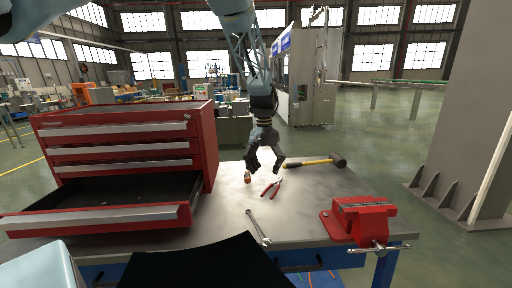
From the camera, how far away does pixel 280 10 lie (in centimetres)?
1408.7

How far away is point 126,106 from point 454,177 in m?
2.688

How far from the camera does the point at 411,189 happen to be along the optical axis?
2.216 metres

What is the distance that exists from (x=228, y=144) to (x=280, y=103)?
2.381 metres

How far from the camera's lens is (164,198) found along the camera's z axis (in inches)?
29.46

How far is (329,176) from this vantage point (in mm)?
927

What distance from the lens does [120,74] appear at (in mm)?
12123

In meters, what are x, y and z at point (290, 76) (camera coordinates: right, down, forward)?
(0.765, -1.497, 4.337)

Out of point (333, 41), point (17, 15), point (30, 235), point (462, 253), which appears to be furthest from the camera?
point (333, 41)

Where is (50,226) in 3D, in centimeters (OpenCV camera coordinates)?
(-57.8, 23.2, 54.9)

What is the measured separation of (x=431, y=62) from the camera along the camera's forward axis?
15.928 metres

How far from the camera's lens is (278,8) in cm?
1398.7

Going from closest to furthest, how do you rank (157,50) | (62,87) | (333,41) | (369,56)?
1. (333,41)
2. (62,87)
3. (157,50)
4. (369,56)

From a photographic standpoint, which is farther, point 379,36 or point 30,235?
point 379,36

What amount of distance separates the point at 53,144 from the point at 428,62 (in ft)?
72.889

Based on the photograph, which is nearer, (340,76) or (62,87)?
(62,87)

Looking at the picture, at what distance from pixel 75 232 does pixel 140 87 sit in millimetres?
17481

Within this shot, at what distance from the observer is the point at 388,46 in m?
15.327

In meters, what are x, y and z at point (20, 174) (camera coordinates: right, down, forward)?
(-3.652, 0.473, 3.031)

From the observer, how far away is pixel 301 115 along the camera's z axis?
15.256 feet

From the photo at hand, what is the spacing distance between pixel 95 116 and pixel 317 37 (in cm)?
440.1

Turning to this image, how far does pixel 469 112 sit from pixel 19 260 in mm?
2570

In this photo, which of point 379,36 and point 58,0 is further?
point 379,36
